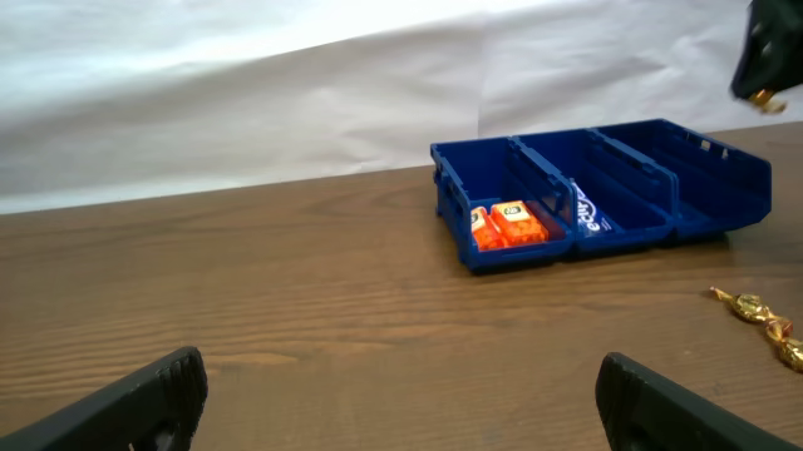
With the gripper as reference, the blue tray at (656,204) sits to the right.
The distance separating the orange box at (522,229) from the fingertips is 32.9 centimeters.
The forward distance from the fingertips along the gripper's axis to the blue tray is 31.1 centimeters.
